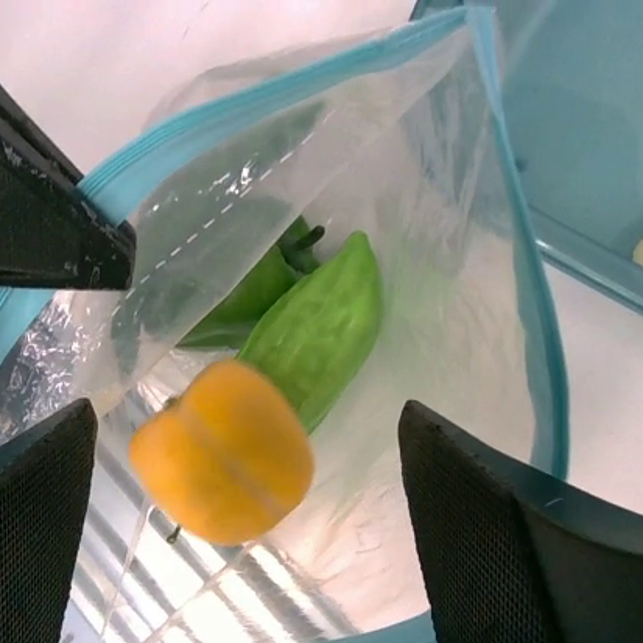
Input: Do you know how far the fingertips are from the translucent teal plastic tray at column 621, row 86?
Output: 0.297 meters
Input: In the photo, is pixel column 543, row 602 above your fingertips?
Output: no
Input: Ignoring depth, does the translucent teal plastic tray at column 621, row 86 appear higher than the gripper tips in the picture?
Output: yes
